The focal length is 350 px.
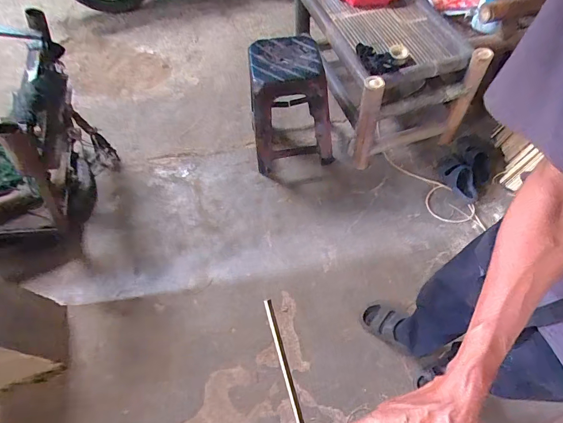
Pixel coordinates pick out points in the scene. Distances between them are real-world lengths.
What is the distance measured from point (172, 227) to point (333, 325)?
29.09 inches

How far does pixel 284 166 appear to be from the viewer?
1503 mm

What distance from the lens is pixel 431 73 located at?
48.47 inches

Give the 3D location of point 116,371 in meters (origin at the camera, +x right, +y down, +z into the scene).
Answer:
(-0.504, 0.496, 1.157)

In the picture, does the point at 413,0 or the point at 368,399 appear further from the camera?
the point at 413,0

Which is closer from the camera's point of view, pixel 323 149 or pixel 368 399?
pixel 368 399

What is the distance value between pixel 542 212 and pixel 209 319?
1.12 meters

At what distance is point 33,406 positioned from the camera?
116.0cm

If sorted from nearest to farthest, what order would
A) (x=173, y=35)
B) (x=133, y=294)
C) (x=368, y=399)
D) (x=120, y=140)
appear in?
(x=368, y=399) < (x=133, y=294) < (x=120, y=140) < (x=173, y=35)

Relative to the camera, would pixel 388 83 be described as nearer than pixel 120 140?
Yes

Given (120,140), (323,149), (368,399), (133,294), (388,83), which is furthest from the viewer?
(120,140)

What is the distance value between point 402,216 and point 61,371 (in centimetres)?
128.2

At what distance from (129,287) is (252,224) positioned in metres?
0.50

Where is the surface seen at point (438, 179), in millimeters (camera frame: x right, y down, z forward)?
(664, -137, 1417)

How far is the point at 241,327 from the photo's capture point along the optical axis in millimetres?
1216

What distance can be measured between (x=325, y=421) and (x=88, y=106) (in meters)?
1.82

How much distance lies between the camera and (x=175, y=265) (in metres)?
1.37

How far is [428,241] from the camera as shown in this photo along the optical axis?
4.293 ft

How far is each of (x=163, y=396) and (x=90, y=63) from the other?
1818 millimetres

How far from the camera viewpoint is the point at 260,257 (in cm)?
136.2

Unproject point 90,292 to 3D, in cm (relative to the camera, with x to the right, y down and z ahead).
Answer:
(-66.7, 28.5, 132.8)

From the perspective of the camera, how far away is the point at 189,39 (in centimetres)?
210.9

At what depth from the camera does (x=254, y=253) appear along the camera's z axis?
4.496 ft
